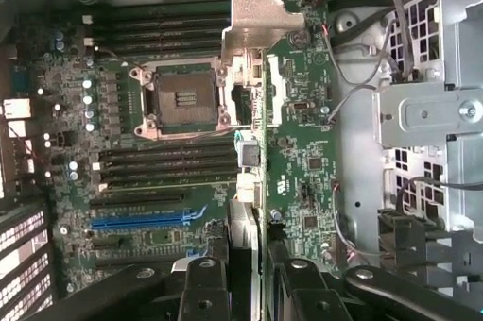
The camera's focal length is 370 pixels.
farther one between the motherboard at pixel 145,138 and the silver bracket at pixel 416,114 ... The motherboard.
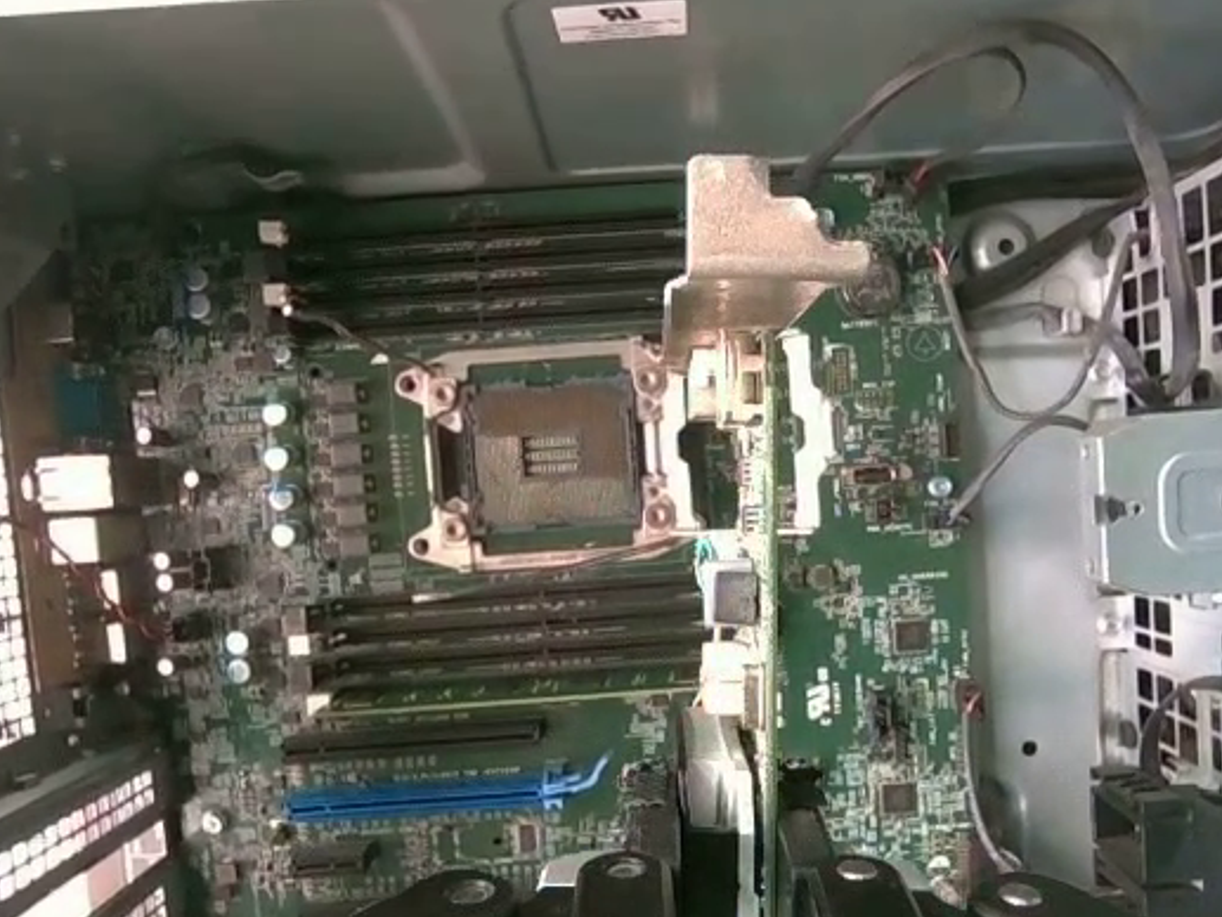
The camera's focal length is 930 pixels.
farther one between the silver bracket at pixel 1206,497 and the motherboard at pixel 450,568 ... The motherboard.
